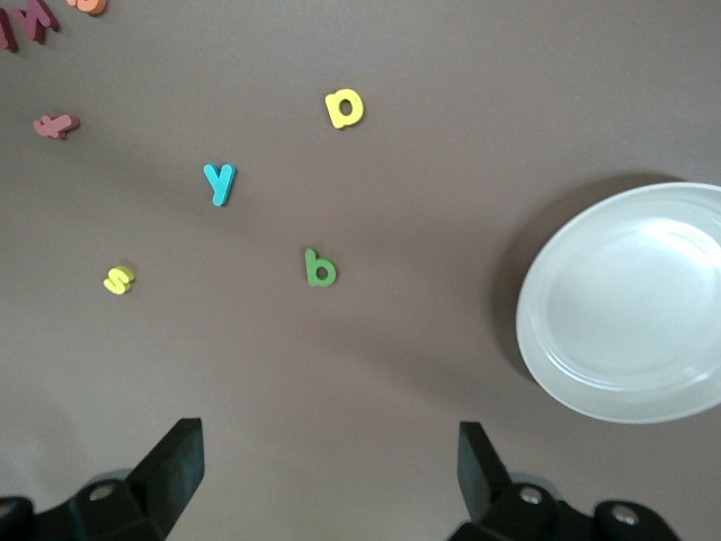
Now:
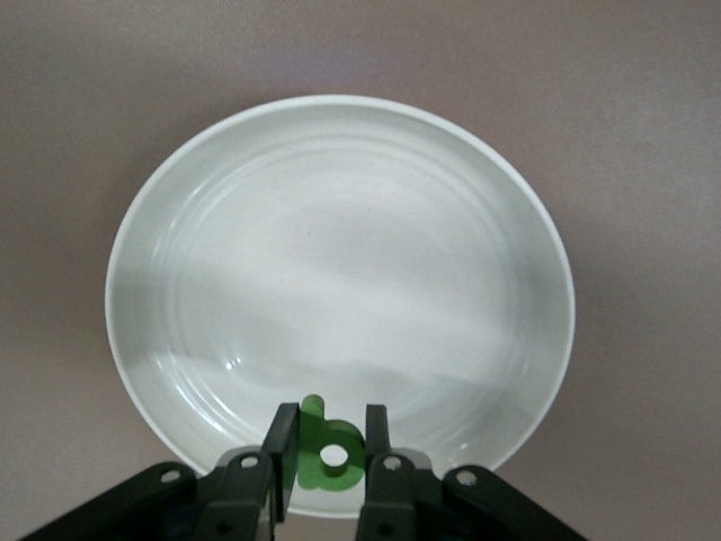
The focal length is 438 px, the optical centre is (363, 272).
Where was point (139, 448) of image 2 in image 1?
[476, 364]
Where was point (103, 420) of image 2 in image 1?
[461, 344]
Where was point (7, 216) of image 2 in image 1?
[459, 216]
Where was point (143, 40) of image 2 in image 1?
[580, 133]
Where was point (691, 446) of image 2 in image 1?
out of view
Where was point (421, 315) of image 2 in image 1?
[688, 305]
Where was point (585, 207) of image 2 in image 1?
out of view
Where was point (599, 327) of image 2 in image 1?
out of view
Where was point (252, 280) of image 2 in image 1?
[594, 271]
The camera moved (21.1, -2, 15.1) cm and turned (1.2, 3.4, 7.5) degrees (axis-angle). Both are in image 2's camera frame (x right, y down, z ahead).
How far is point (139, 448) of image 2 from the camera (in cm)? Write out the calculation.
Same point in image 1: (476, 364)
Lens distortion: small
With the camera's turn undone = (476, 364) rotated by (-1.2, -3.4, -7.5) degrees = (461, 358)
Parallax in x = 461 - 139 = 322 px
Pixels from centre = 461 - 363 = 98 px
Depth = (focal length * move right - pixels from centre * move ahead) / parallax = (438 * 21.1 - 98 * 15.1) / 322 = (9241.8 - 1479.8) / 322 = 7762 / 322 = 24.1 cm
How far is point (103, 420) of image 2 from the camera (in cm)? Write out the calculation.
Same point in image 1: (461, 344)
Lens distortion: small
With the camera's turn undone = (461, 344) rotated by (-1.2, -3.4, -7.5) degrees = (443, 341)
Parallax in x = 443 - 103 = 340 px
Pixels from centre = 443 - 363 = 80 px
Depth = (focal length * move right - pixels from centre * move ahead) / parallax = (438 * 21.1 - 80 * 15.1) / 340 = (9241.8 - 1208) / 340 = 8033.8 / 340 = 23.6 cm
